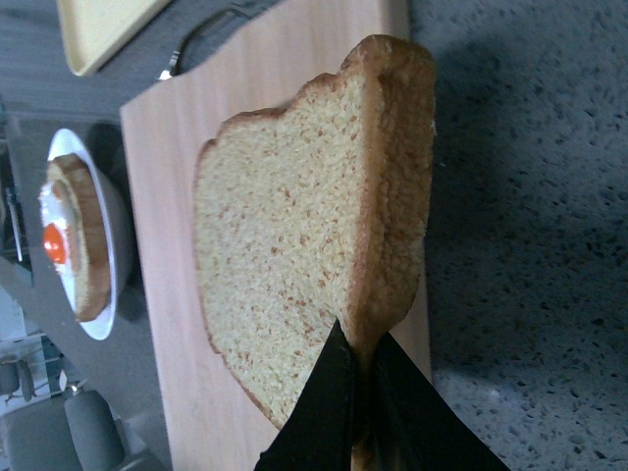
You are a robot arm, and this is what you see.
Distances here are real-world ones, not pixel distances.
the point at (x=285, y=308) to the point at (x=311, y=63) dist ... 9.0 cm
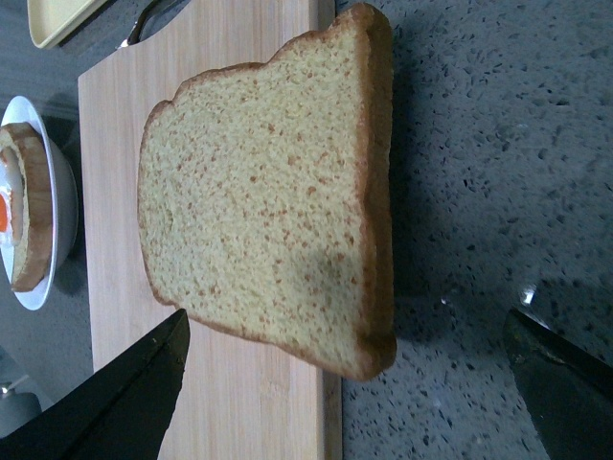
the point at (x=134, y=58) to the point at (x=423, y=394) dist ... 24.0 cm
